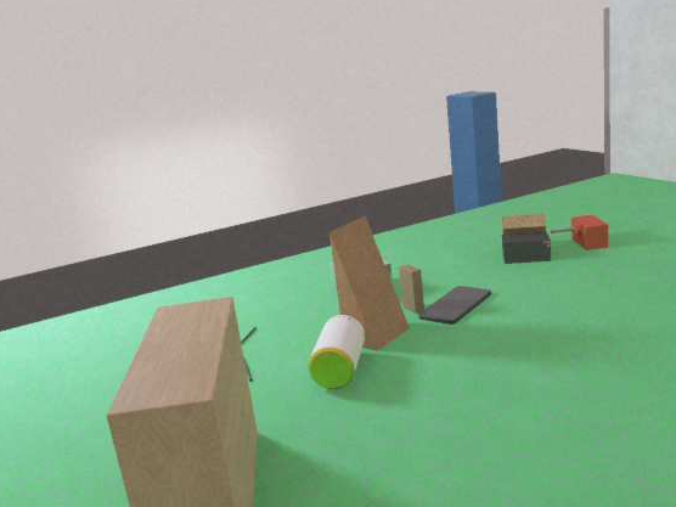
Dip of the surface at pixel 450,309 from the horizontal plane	0 degrees
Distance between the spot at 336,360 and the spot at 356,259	20 cm
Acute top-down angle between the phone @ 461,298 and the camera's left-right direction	53 degrees
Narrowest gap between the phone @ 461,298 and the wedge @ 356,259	4 cm
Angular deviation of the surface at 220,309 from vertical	90 degrees
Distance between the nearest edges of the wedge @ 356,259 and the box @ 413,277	5 cm
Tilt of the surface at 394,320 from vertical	19 degrees
